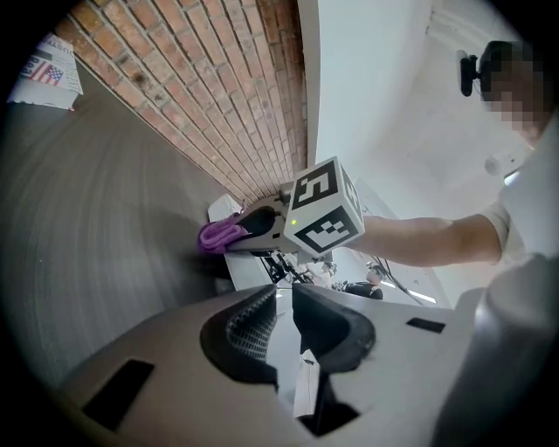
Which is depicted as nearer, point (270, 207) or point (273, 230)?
point (273, 230)

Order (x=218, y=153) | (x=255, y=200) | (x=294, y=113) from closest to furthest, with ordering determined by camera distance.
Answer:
1. (x=218, y=153)
2. (x=294, y=113)
3. (x=255, y=200)

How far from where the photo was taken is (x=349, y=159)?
4.756 ft

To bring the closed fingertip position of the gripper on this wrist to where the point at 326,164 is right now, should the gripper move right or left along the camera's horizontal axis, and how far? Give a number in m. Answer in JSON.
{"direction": "right", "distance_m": 0.042}

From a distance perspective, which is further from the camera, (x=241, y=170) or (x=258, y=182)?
(x=258, y=182)

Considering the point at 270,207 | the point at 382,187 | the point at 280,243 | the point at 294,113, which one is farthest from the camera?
the point at 382,187

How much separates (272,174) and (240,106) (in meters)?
0.59

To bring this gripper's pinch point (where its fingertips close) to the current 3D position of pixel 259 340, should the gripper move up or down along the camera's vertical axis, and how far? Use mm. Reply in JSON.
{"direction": "down", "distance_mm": 34}

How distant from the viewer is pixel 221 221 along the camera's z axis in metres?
0.20

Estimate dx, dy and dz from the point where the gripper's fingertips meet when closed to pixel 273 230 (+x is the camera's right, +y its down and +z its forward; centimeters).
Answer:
(-1.8, -3.9, 6.7)

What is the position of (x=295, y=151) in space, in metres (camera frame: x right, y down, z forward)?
(0.114, -0.544, 0.968)

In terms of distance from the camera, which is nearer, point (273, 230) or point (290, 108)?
point (273, 230)

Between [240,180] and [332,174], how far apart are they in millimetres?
834

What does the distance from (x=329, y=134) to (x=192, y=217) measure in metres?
0.96

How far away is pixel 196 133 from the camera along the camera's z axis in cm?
44.0

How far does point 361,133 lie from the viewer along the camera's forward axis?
1061mm

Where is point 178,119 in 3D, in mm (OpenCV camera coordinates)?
(-382, -379, 345)

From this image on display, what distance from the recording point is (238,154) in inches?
26.55

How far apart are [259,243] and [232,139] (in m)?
0.63

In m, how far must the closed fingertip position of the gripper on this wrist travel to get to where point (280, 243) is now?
0.06

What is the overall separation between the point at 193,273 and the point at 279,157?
3.042 feet

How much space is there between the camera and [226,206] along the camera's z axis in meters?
0.34

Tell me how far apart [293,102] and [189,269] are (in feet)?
2.83

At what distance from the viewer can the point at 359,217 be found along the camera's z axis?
4.73 inches

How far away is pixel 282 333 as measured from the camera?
0.26 meters

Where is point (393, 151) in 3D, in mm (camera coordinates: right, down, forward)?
(1803, -1111, 1598)

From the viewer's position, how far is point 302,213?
0.400 ft
